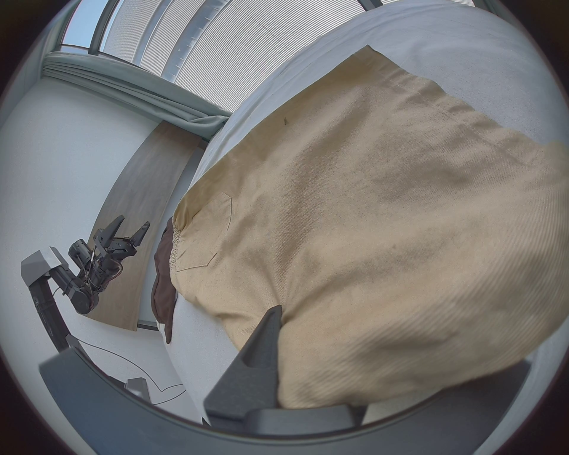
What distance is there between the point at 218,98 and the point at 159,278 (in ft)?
4.175

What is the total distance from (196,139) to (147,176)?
560 millimetres

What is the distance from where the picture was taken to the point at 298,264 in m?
0.129

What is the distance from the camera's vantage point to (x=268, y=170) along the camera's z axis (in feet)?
0.577

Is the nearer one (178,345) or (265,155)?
(265,155)

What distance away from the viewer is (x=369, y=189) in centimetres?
11.1

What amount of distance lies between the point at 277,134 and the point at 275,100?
24.2 centimetres

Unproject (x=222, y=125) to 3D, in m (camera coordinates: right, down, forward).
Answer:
(-0.479, -0.807, 1.022)

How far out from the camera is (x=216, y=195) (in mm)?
249

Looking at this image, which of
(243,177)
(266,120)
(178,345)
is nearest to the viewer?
(266,120)

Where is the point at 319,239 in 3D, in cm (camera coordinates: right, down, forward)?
(3.0, 1.0, 12.7)

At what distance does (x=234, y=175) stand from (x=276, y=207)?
108mm

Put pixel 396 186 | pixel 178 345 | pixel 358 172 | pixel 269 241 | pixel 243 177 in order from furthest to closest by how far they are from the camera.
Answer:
pixel 178 345 > pixel 243 177 > pixel 269 241 > pixel 358 172 > pixel 396 186

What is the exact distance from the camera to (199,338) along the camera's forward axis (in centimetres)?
19.2

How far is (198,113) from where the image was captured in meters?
0.912

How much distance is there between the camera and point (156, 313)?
40.3 cm

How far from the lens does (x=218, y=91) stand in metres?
0.859

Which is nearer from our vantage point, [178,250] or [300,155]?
[300,155]

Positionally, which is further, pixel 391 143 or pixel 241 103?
pixel 241 103

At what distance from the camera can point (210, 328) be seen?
17.6 centimetres

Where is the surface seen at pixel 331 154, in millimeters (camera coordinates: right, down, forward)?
(40, -62, 118)

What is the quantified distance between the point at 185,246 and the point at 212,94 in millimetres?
1251

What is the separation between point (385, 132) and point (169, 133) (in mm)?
1484
